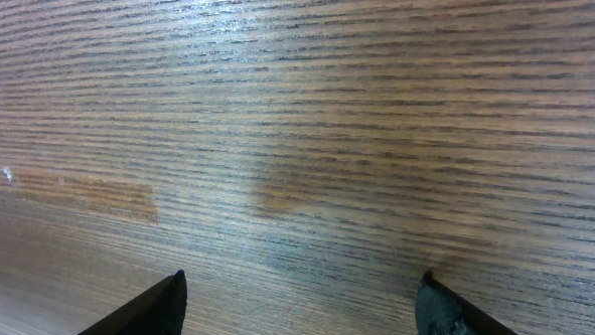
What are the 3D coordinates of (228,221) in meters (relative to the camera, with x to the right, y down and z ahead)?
(-0.024, 0.019, 0.114)

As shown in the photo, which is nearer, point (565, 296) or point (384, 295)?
point (565, 296)

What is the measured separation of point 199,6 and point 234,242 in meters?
0.08

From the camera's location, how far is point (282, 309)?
123 mm

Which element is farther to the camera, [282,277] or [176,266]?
[176,266]

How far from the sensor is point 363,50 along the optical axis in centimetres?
7.4

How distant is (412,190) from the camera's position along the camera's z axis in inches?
3.29

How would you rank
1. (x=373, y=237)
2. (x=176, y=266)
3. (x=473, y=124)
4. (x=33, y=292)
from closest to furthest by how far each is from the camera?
(x=473, y=124)
(x=373, y=237)
(x=176, y=266)
(x=33, y=292)

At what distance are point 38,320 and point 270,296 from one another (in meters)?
0.21

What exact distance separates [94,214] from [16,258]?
3.87 inches

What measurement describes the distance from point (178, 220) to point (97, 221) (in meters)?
0.05

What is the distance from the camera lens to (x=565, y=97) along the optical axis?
2.50 inches

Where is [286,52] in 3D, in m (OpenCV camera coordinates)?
(-0.003, -0.028, 0.080)

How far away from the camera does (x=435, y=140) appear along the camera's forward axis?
0.08 metres

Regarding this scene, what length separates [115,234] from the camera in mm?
143

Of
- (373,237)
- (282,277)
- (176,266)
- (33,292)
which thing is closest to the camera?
(373,237)

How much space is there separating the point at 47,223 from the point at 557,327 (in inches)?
8.18

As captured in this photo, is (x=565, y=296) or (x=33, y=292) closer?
(x=565, y=296)

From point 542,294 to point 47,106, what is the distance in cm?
17.1

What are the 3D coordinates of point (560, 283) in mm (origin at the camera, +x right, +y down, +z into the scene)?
(66, 29, 80)

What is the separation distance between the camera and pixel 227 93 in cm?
9.1

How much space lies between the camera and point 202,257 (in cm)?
12.7

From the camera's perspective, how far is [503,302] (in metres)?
0.09
